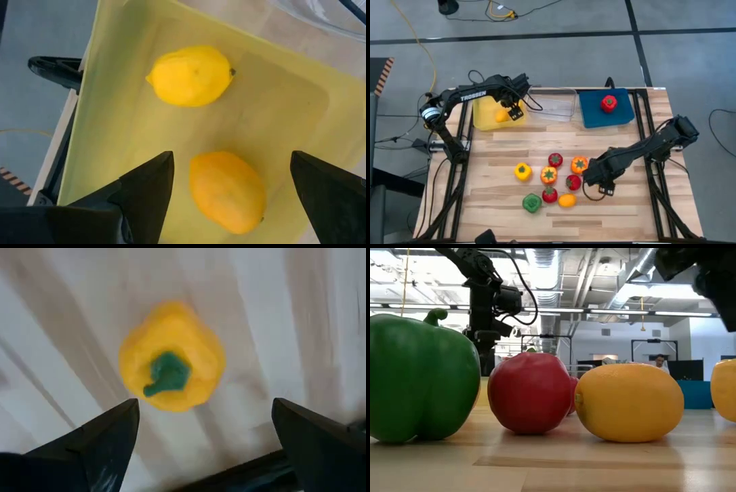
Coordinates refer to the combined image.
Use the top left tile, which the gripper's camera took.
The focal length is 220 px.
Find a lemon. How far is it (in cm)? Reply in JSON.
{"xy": [190, 75], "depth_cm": 15.9}
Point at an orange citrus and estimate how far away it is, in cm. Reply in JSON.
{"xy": [226, 192], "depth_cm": 17.1}
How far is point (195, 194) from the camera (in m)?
0.183
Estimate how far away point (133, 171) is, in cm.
8.3
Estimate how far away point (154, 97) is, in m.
0.217
